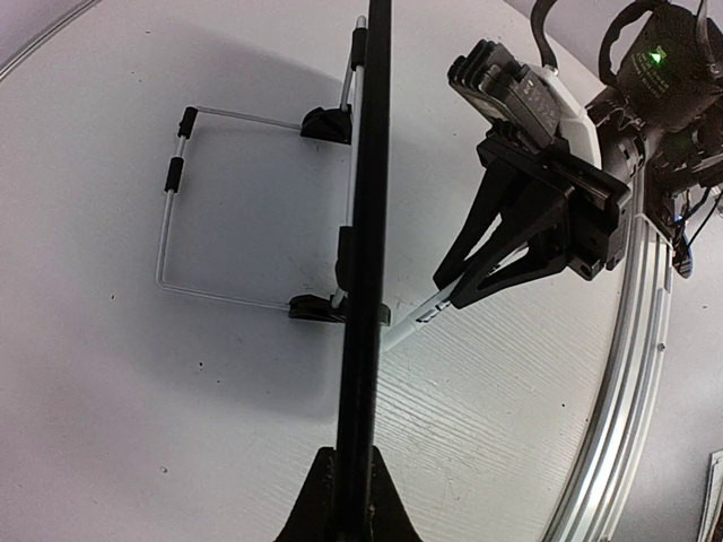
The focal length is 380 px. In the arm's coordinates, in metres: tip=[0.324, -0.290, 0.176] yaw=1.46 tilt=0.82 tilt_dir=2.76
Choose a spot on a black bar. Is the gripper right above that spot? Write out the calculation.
Black bar: at (357, 403)
Spot straight below the gripper: (284, 418)
Offset right in the picture: about -0.011 m, after correcting for the viewing angle (in raw pixels, the point is right of the landing spot)
Offset up in the picture: about 0.017 m
Picture right, in the arm's axes = (cos(yaw), sin(yaw)) = (cos(1.46), sin(1.46)) = (0.111, 0.994)
Picture up, in the arm's axes = (-sin(yaw), cos(yaw)) = (-0.994, 0.111)
Move = offset right * picture right + offset up * picture up = -0.011 * (0.111, 0.994) + 0.017 * (-0.994, 0.111) = (-0.018, -0.009) m
Target = tip + move = (0.324, -0.290) + (-0.018, -0.009) = (0.306, -0.299) m
Distance to move = sqrt((-0.018)^2 + (-0.009)^2) = 0.02012 m
Lined up (within 0.02 m)? 0.02012 >= 0.02, so no
